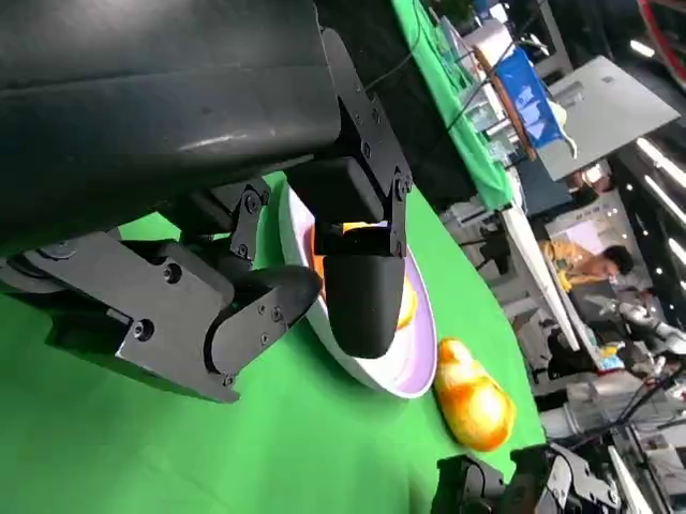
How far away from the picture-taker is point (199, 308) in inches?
3.70

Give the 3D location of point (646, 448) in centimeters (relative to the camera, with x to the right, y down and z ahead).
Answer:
(170.7, 109.1, 238.9)

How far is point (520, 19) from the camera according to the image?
531.6cm

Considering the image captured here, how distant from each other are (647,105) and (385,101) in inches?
33.27

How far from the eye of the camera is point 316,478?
214 mm

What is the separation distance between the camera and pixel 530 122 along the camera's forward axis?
1031 mm

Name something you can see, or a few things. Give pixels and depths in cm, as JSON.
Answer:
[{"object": "seated person", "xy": [584, 262], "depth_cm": 276.5}]

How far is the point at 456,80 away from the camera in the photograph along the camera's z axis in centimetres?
102.6

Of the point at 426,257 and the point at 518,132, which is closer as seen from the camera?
the point at 426,257

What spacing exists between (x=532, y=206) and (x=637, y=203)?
4.066 m

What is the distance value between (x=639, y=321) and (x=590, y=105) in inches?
54.49

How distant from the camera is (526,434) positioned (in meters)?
0.563

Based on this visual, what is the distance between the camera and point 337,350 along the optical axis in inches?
9.72

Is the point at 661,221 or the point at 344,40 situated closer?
the point at 344,40

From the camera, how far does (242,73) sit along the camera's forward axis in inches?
2.80

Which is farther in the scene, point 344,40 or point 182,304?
point 344,40

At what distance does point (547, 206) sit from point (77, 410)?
1920 millimetres

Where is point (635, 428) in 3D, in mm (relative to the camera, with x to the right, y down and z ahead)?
(1623, 971, 2366)
